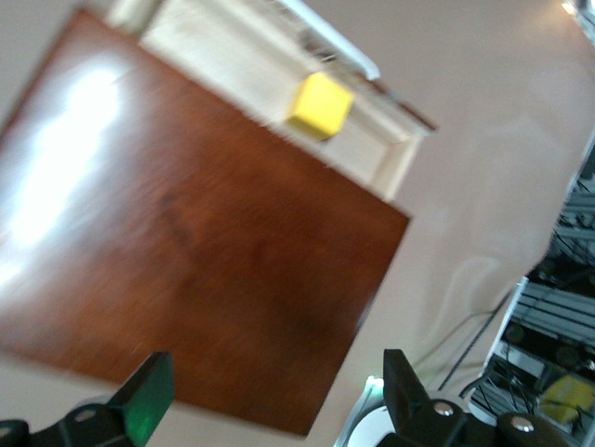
Fingertips: closer than 40 cm to the yellow block at (321, 106)? True or false?
Answer:
true
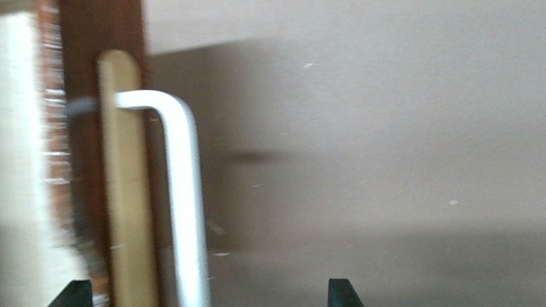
Fingertips: closer than 1 cm to the handle at (187, 226)? True or false?
Answer:
false
